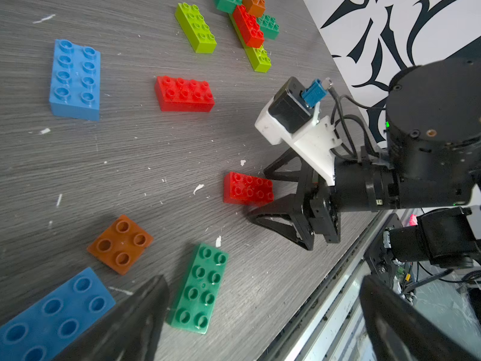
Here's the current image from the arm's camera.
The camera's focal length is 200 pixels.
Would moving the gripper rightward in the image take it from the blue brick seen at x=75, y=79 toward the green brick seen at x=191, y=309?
Yes

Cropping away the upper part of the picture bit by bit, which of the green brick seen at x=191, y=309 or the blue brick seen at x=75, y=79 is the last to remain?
The green brick

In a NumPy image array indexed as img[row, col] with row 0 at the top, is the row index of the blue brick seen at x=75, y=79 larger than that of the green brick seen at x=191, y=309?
No

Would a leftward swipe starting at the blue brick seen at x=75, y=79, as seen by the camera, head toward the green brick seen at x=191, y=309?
No

